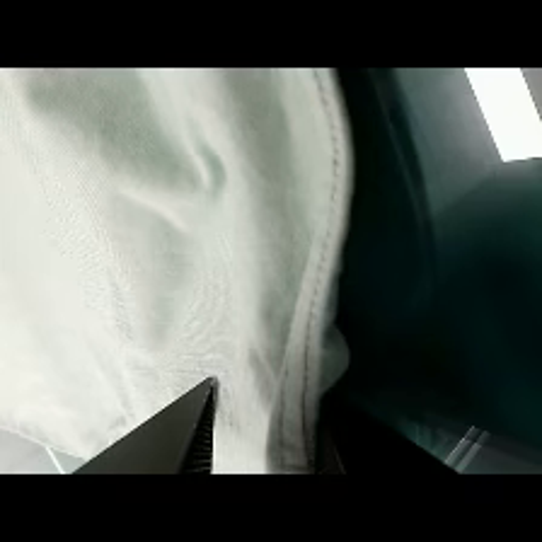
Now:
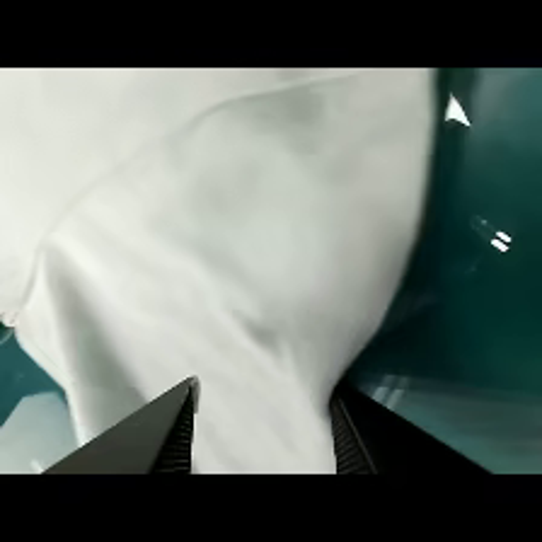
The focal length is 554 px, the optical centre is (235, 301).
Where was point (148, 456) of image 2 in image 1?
on the gripper
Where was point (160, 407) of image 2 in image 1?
on the gripper
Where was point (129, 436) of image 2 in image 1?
on the gripper
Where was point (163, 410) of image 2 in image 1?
on the gripper
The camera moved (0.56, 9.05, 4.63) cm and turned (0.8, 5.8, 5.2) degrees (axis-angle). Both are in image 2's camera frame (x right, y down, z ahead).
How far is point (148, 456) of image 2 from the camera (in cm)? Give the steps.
In image 1: it moves with the camera, so can't triangulate
Depth by eye ≈ 14.0 cm
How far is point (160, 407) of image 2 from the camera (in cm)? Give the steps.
In image 1: it moves with the camera, so can't triangulate
Depth by eye ≈ 16.7 cm
